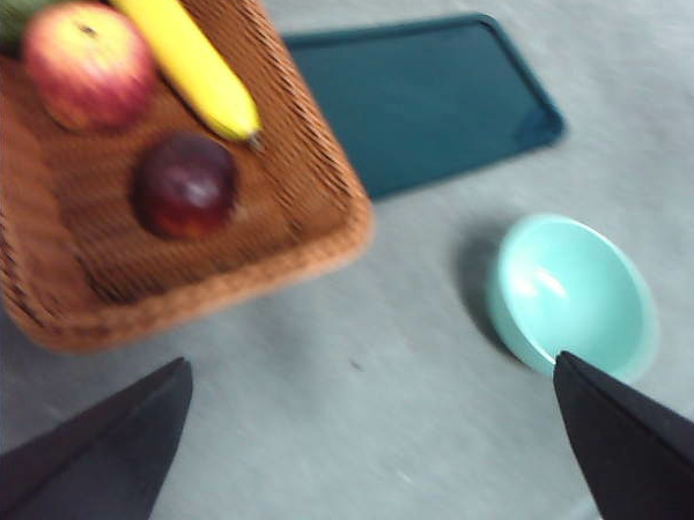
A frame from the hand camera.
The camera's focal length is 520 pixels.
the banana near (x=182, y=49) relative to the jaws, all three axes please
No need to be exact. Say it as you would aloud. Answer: One hundred twenty-eight millimetres to the left, seventy millimetres up, two hundred sixty-six millimetres forward
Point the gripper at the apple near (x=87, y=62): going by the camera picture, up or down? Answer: Up
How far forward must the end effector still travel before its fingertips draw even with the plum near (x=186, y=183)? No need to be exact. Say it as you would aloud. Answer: One hundred seventy-eight millimetres
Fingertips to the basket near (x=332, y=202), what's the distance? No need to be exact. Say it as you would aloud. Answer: Two hundred twenty-four millimetres
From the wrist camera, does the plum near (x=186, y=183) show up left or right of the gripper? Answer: Left
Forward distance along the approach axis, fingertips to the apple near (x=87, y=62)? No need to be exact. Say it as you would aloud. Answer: Two hundred five millimetres
